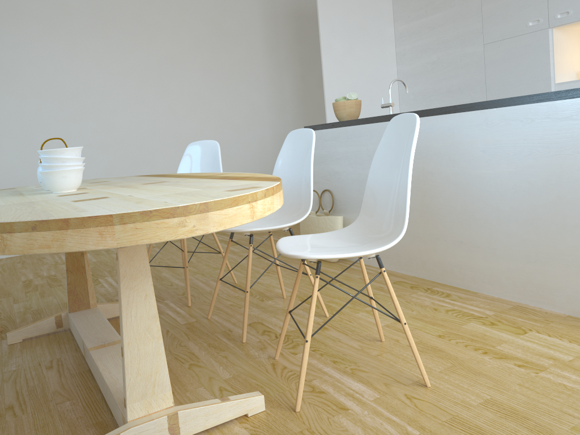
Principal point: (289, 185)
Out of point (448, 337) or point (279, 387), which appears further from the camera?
point (448, 337)

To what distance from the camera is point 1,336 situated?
8.23 feet

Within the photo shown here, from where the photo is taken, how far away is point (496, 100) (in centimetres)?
232

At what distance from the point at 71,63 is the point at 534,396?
4.88 meters

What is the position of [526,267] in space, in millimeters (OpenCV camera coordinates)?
(1078, 370, 2285)

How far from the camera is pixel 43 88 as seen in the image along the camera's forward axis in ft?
15.9

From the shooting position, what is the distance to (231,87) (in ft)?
19.2

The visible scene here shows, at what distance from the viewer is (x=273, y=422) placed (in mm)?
1510

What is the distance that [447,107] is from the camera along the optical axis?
2.57 m

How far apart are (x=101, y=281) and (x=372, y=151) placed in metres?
2.05

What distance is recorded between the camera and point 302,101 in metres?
6.35

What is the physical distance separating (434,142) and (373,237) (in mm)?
1063

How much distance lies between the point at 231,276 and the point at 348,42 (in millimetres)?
2835

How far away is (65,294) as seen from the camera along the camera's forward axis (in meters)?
3.21

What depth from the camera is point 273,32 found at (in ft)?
20.1

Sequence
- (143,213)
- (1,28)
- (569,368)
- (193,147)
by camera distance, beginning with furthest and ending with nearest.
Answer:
(1,28) > (193,147) > (569,368) > (143,213)

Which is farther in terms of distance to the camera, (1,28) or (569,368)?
(1,28)

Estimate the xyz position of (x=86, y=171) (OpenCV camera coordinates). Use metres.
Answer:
(-2.06, -0.14, 5.07)

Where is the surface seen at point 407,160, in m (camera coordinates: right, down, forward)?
(0.39, -0.09, 1.67)

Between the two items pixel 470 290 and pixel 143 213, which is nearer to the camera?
pixel 143 213

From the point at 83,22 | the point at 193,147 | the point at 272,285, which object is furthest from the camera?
the point at 83,22

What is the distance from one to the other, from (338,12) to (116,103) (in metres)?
2.45

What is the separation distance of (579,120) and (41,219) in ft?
6.45
